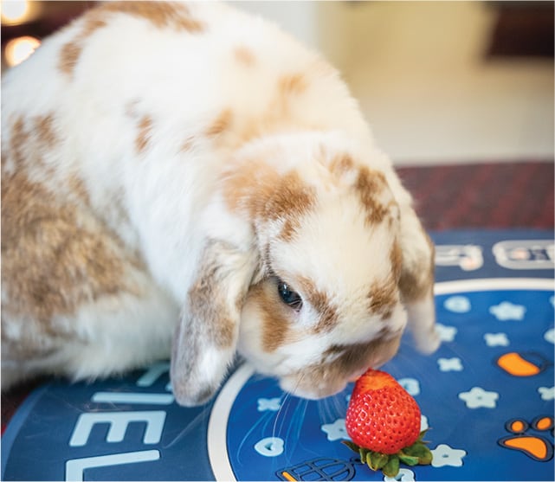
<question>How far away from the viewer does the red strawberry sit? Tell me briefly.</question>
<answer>The range from the camera to the red strawberry is 46.9 cm.</answer>
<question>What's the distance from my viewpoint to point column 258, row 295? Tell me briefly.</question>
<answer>The camera sees point column 258, row 295 at a depth of 47.8 cm.</answer>
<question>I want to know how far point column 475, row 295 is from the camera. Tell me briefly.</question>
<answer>Along the camera's viewing axis, point column 475, row 295 is 61.1 cm out.</answer>
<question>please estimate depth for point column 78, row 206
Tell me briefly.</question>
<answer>From the lens, point column 78, row 206 is about 52.8 cm away.</answer>
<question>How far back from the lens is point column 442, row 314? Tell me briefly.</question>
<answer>Relative to the camera, point column 442, row 314 sits at a depth of 59.5 cm.</answer>
